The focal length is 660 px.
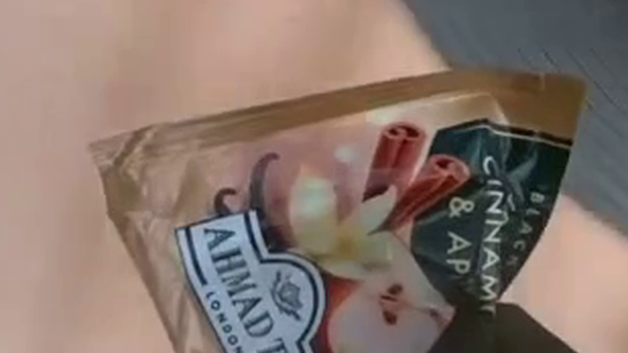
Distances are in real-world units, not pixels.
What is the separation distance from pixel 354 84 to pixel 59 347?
0.092 metres

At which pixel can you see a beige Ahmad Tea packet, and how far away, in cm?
(344, 252), 10.6 cm

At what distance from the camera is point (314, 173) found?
4.25 inches

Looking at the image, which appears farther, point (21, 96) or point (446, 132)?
point (21, 96)

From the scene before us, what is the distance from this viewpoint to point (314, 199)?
0.353ft

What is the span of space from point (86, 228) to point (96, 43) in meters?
0.041

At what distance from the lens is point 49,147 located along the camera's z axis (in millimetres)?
157

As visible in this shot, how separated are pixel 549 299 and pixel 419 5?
87 mm

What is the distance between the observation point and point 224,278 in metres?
0.111

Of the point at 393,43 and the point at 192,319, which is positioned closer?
the point at 192,319

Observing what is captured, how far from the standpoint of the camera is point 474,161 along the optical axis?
0.102 meters

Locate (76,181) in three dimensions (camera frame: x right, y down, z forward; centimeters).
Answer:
(-5.2, 0.2, 15.8)

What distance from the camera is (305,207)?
0.108 meters

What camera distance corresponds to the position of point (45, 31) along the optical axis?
0.155m

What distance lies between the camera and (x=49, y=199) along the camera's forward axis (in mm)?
158

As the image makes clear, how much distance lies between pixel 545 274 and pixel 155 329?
0.102 meters

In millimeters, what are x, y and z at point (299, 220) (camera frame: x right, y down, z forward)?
(-2, 7, 108)
